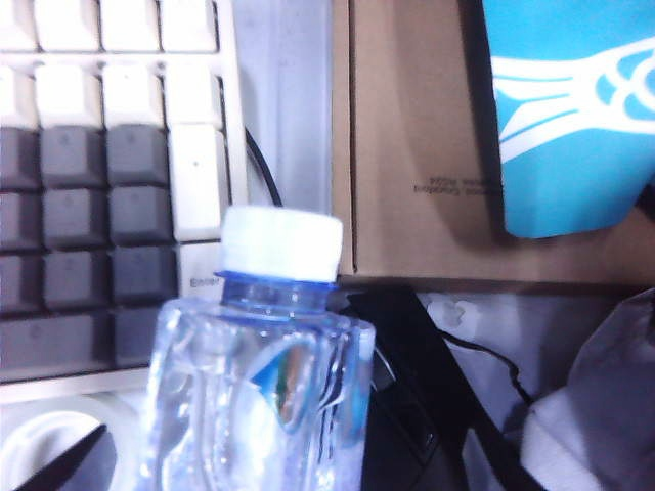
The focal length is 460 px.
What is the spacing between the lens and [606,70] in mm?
159

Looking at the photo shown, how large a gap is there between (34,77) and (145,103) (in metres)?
0.036

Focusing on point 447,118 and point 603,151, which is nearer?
point 603,151

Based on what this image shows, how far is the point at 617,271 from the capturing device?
0.188m

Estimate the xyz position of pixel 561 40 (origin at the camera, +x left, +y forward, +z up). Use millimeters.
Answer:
(-80, 164, 72)

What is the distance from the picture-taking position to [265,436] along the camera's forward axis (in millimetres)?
103

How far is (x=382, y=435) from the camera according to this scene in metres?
0.152

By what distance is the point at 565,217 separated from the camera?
0.166 metres

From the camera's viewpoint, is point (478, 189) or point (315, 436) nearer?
point (315, 436)

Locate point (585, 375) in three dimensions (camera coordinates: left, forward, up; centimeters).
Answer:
(-9.5, 17.7, -5.0)

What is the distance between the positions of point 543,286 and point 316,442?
126 millimetres

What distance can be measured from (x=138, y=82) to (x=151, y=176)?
31 millimetres

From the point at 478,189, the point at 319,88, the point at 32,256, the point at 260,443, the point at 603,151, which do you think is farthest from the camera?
the point at 319,88

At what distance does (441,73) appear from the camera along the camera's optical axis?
0.197 m

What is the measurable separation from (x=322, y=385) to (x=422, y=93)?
13.4 cm

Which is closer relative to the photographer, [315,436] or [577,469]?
[315,436]

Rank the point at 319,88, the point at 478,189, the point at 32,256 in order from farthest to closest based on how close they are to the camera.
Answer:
the point at 319,88, the point at 478,189, the point at 32,256

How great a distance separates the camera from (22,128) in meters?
0.143

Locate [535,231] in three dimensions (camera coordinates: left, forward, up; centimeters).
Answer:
(-7.3, 16.8, 0.4)

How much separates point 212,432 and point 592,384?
5.31 inches

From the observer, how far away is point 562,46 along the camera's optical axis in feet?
0.536

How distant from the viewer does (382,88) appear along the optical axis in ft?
0.628

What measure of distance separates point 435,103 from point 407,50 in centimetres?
2.6
